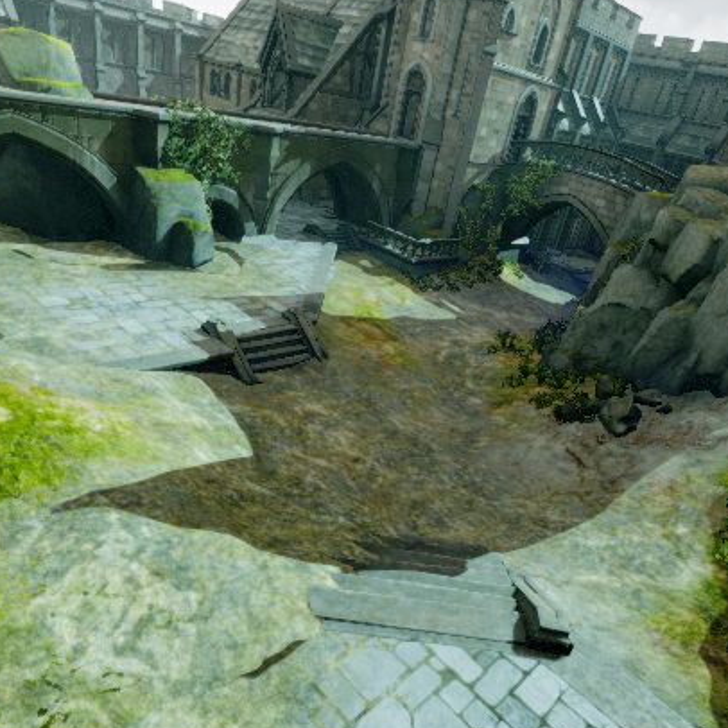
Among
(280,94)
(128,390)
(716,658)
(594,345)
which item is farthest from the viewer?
(280,94)

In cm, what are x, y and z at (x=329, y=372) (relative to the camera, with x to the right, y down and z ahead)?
(-109, 32, 1834)

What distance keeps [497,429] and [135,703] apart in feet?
43.0

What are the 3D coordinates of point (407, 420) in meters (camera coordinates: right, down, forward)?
(1.33, 1.73, 16.96)

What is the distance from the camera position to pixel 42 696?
671 centimetres

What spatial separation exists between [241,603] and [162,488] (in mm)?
2828

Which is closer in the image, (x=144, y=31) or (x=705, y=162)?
(x=705, y=162)

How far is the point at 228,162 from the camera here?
2507 cm

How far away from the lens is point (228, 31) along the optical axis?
144ft

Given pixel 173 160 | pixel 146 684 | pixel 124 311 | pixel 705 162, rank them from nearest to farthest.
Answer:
pixel 146 684 < pixel 124 311 < pixel 173 160 < pixel 705 162

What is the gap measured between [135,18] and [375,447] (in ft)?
181

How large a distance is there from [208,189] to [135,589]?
20.1m

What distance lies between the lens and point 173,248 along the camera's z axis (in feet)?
73.8

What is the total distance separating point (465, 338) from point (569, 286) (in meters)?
16.6

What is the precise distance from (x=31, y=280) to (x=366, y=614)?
15890 millimetres

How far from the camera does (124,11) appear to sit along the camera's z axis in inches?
2118

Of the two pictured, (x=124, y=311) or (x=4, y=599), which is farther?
(x=124, y=311)

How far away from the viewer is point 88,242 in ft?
75.4

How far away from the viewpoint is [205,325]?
17488 mm

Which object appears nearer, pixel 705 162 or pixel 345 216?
pixel 345 216

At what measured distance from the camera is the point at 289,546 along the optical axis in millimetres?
10226

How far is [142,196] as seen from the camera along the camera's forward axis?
73.1ft

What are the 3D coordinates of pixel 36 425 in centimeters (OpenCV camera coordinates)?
(-586, 115, 1043)
